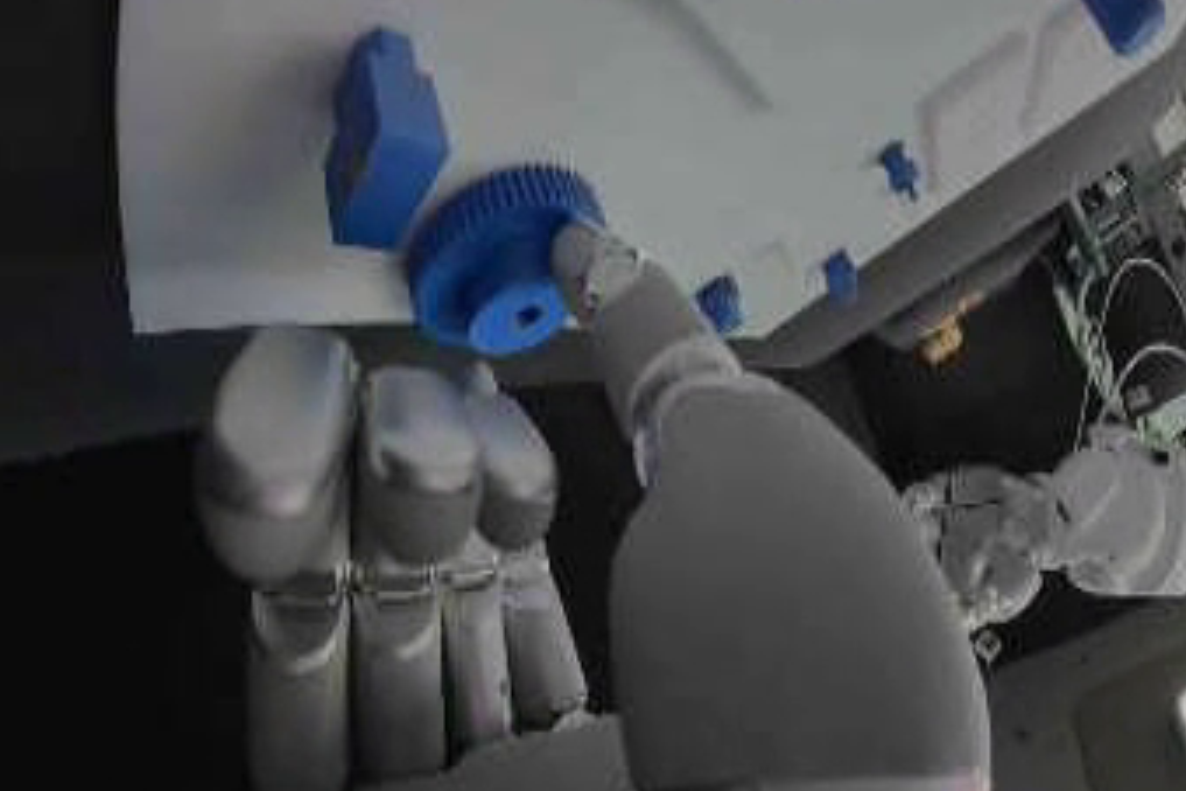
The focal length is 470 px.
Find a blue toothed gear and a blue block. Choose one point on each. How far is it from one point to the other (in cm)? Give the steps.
Blue toothed gear: at (481, 274), depth ≈ 12.3 cm
Blue block: at (386, 152), depth ≈ 5.9 cm
Difference across the image ≈ 0.4 cm
Depth difference = 12.3 - 5.9 = 6.4 cm
Total distance = √(difference across the image² + depth difference²) = √(0.4² + 6.4²) = 6.4 cm
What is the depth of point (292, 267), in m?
0.105
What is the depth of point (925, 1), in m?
0.094
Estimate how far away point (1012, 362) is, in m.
1.850
